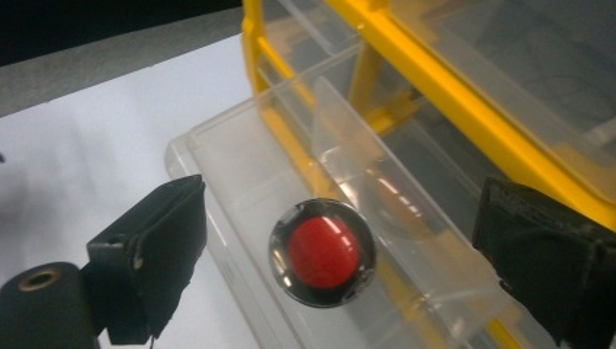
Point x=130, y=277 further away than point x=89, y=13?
no
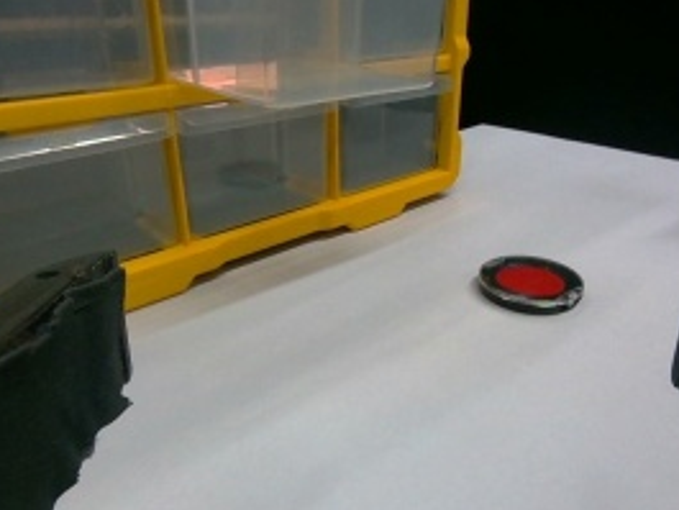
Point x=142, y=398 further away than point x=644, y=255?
no
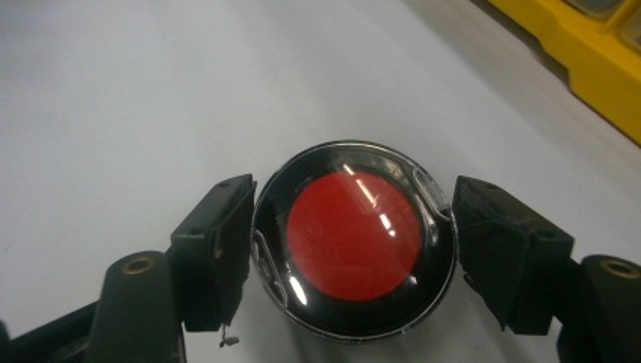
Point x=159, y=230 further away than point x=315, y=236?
yes
